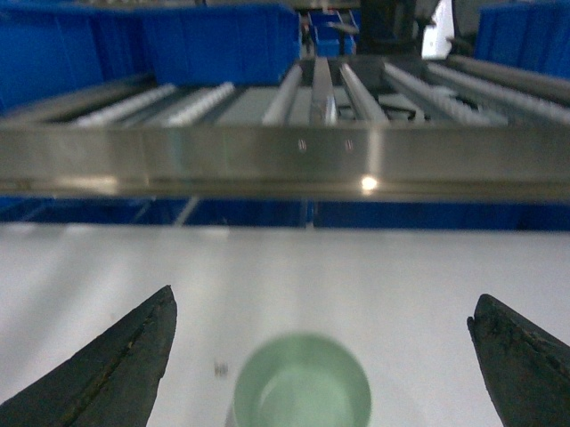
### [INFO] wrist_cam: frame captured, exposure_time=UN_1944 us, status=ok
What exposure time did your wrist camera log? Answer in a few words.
UN_1944 us

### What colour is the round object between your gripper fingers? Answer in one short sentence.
The round object is pale green.

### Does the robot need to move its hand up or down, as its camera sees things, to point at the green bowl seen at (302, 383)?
Down

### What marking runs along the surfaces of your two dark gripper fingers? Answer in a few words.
Fine ridged lines

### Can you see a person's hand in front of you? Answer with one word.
No

